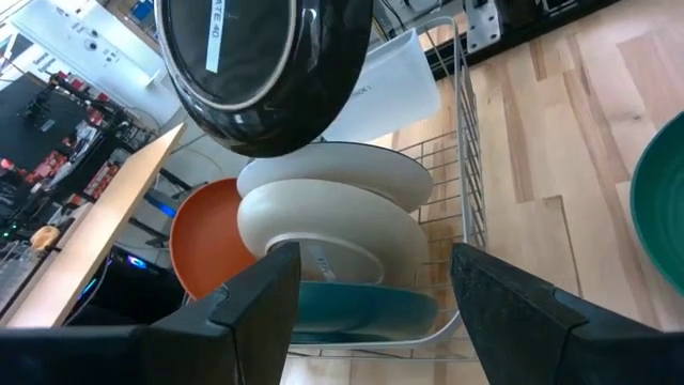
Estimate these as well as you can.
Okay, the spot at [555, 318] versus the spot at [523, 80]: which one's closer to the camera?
the spot at [555, 318]
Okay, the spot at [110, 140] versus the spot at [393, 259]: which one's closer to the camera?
the spot at [393, 259]
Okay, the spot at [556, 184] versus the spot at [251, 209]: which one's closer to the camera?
the spot at [251, 209]
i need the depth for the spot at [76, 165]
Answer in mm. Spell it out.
two thousand three hundred three millimetres
